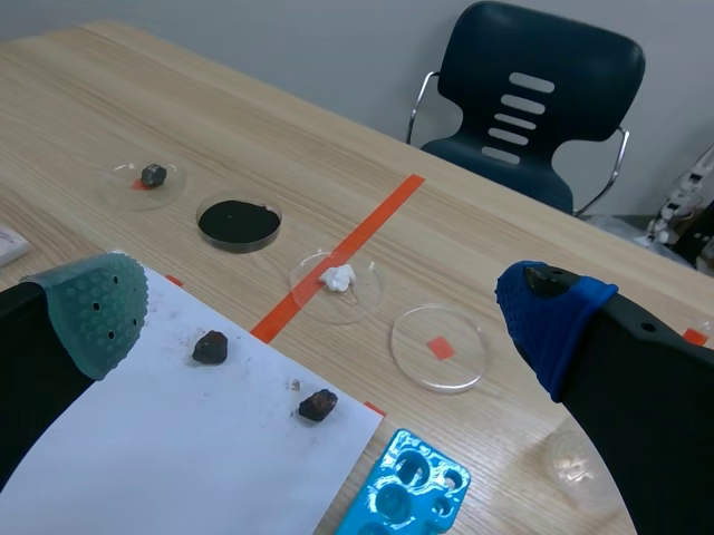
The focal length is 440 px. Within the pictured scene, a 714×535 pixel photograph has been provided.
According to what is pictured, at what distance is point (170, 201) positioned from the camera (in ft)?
1.57

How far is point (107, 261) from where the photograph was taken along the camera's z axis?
0.316 ft

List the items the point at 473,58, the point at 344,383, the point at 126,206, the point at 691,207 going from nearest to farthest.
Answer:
the point at 344,383, the point at 126,206, the point at 473,58, the point at 691,207

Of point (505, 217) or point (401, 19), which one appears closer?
point (505, 217)

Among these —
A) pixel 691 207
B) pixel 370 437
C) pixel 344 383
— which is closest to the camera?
pixel 370 437

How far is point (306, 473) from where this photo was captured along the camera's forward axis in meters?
0.31

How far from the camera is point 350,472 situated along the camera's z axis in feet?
1.02

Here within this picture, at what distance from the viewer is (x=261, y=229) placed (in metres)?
0.46

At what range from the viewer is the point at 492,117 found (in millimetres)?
1154

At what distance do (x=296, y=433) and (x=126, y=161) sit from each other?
389 millimetres

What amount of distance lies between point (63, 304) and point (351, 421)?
0.28 meters

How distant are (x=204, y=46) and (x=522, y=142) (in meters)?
0.88

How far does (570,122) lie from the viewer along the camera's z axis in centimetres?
107.4

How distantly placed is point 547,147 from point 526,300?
1.20 m

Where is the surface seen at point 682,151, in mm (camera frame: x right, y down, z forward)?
(1111, -399, 1503)

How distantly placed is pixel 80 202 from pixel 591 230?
1.977ft

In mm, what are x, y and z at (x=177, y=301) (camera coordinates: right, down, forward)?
(-166, 32, 389)

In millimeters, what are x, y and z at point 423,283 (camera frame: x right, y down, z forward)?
(61, 19, 451)

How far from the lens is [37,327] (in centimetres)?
8.0

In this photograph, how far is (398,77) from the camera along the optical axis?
1.20m

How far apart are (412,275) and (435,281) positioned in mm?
25

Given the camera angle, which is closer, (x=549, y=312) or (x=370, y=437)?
(x=549, y=312)
